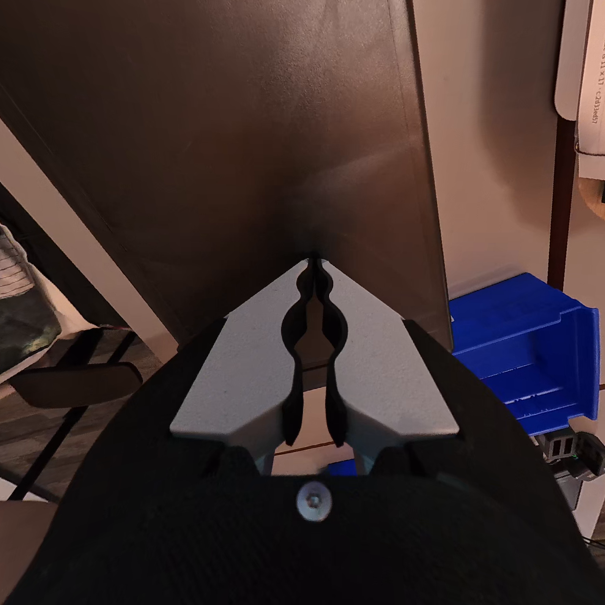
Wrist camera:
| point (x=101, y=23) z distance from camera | 0.10 m. |
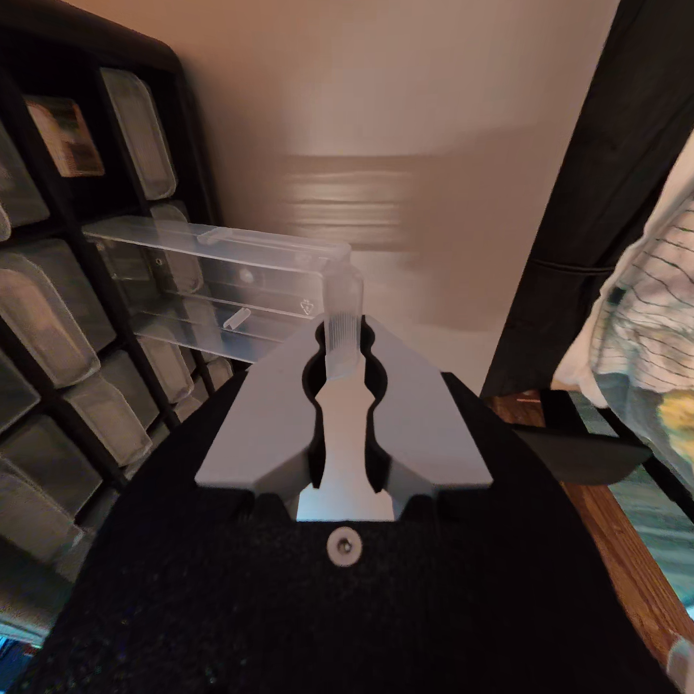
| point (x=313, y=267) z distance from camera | 0.12 m. |
